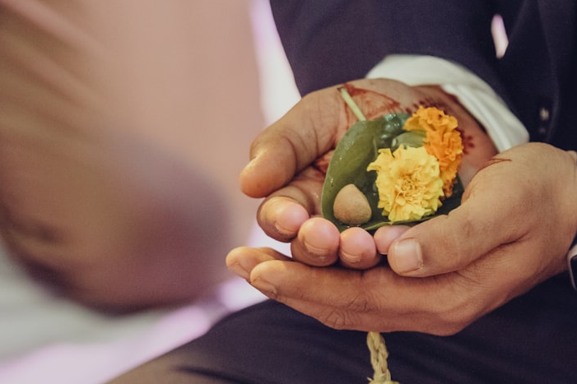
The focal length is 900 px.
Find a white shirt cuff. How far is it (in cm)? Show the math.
Pixel: (458, 88)
Edges: (388, 55), (527, 132)
Span in pixels = √((527 - 388)² + (132 - 55)²) = 159 px
Physical span ≈ 8.2 cm
Distance from the camera = focal length × physical span / span in pixels = 900 × 8.2 / 159 = 46.4 cm
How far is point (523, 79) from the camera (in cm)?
49.2
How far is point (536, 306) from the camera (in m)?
0.431
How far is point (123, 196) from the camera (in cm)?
60.2
